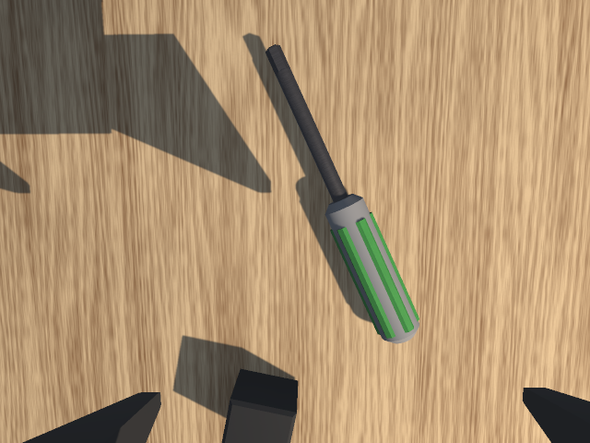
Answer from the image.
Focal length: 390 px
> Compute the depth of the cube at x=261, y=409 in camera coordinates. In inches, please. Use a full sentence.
The cube at x=261, y=409 has a depth from the camera of 6.0 inches.
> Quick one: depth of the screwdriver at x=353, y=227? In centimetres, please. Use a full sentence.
The screwdriver at x=353, y=227 is at a depth of 15.2 centimetres.
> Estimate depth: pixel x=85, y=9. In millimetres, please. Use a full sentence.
From where the picture was taken, pixel x=85, y=9 is about 162 millimetres away.
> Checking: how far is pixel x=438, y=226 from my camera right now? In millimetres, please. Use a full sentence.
Measured from the camera, pixel x=438, y=226 is 169 millimetres away.
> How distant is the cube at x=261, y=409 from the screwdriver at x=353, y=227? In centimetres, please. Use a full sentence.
In the real scene, the screwdriver at x=353, y=227 and the cube at x=261, y=409 are separated by 8.0 centimetres, point to point.
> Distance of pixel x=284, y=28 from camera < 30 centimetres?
Yes.
